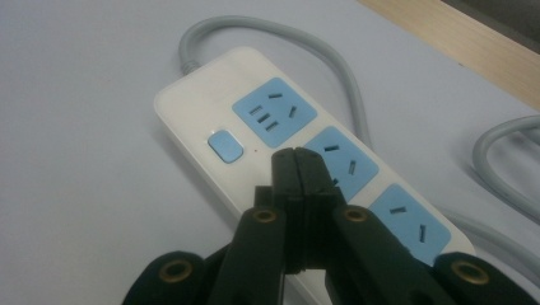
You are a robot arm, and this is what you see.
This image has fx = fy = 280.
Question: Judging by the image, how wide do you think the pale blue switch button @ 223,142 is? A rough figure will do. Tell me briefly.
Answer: Roughly 1 centimetre.

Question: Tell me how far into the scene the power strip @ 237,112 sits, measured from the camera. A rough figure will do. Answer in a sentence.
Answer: I'd estimate 15 centimetres.

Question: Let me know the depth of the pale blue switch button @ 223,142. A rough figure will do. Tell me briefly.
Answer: Around 14 centimetres.

